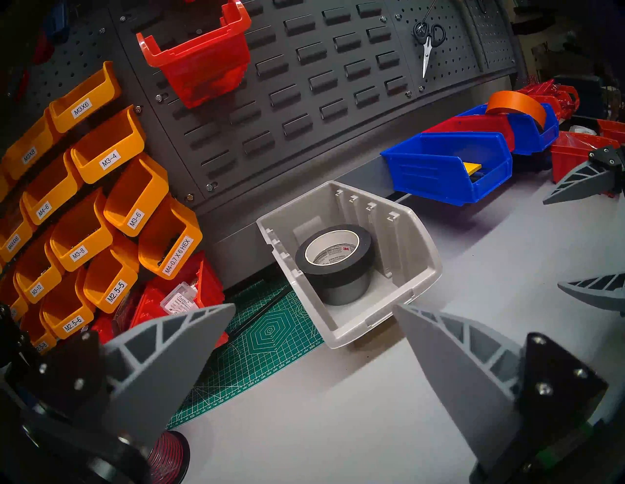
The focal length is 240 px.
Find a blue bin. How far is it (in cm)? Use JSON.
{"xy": [426, 167], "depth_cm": 34.9}
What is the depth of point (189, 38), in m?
0.29
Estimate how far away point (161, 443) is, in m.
0.22
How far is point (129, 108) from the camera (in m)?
0.27
